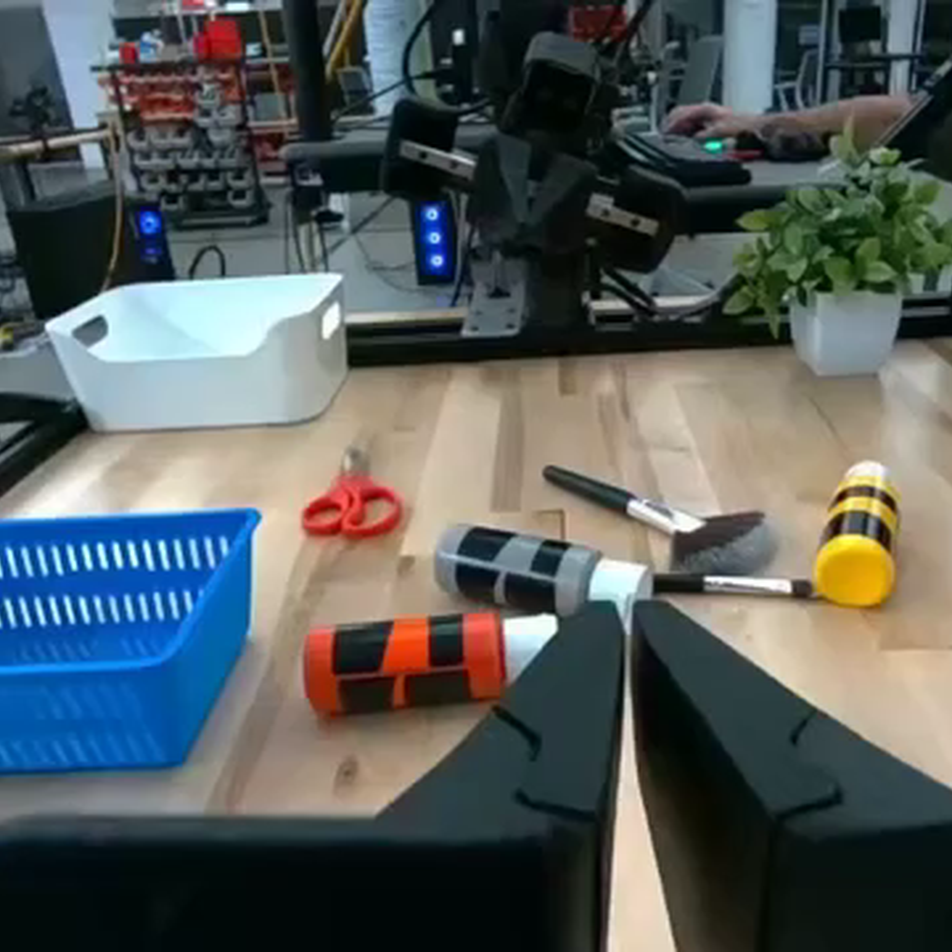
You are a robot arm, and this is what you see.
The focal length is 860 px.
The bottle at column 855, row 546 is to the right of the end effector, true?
yes

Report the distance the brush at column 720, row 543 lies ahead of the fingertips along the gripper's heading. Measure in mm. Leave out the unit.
287

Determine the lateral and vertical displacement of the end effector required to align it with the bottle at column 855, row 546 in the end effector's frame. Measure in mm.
124 right; 99 down

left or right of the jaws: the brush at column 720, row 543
right

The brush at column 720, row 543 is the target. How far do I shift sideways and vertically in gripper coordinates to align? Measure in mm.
72 right; 114 down

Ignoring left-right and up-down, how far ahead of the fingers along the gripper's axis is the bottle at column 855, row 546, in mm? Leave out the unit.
250

